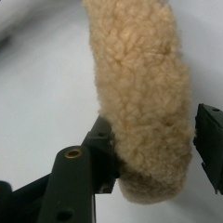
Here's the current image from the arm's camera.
So which is further, the spot at pixel column 106, row 142 or the spot at pixel column 6, row 98?
the spot at pixel column 6, row 98

So how far away from us is the spot at pixel column 199, row 185 in this picture? I need it in metres. Round it.
about 0.14 meters

What is the depth separation between the spot at pixel column 140, row 171 and the spot at pixel column 65, row 91, the farther of the two? I need it in metres. Round it.
about 0.15 meters

Please identify which of the spot at pixel column 42, row 79 and the spot at pixel column 121, row 167 is nearest the camera.
the spot at pixel column 121, row 167

